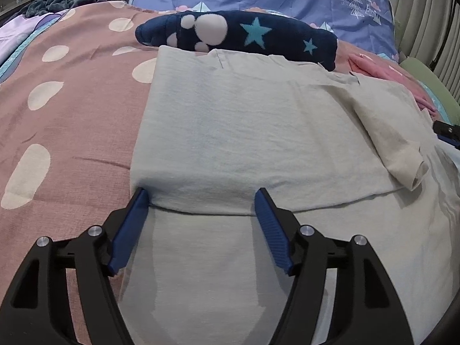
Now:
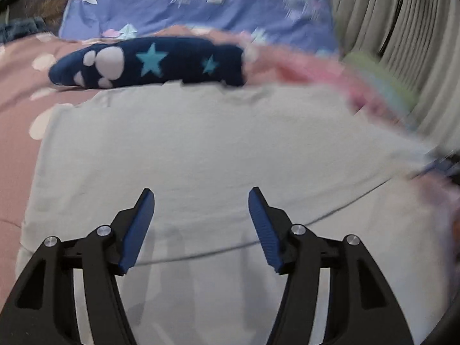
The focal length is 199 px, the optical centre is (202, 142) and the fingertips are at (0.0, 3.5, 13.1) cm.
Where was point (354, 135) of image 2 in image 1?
[422, 133]
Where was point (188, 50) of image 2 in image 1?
[291, 29]
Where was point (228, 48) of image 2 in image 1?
[325, 33]
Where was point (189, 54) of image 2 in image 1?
[291, 33]
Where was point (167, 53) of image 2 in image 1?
[270, 28]
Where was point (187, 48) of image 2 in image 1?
[290, 27]
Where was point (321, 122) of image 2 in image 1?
[401, 113]
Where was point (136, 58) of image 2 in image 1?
[241, 27]
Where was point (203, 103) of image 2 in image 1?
[315, 76]
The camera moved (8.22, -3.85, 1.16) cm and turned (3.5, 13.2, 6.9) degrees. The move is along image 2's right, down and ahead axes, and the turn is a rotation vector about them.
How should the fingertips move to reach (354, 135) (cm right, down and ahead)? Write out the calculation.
In image 1: (422, 133)
Lens distortion: too large to triangulate
Estimated depth: about 23.5 cm
Right of the camera: about 23.1 cm
Down from the camera: about -1.1 cm
From the fingertips = (right, down, depth) - fingertips = (23.1, -1.1, 23.5) - (0.0, 3.5, 13.1) = (23.1, -4.6, 10.4) cm
Between the fingers? no
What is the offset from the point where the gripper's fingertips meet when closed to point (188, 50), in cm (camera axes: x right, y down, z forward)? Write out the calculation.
In image 1: (291, 29)
Lens distortion: too large to triangulate
Estimated depth: about 29.1 cm
Right of the camera: about -2.2 cm
Down from the camera: about -14.7 cm
From the fingertips = (right, down, depth) - fingertips = (-2.2, -14.7, 29.1) - (0.0, 3.5, 13.1) = (-2.2, -18.2, 16.0) cm
Between the fingers? no
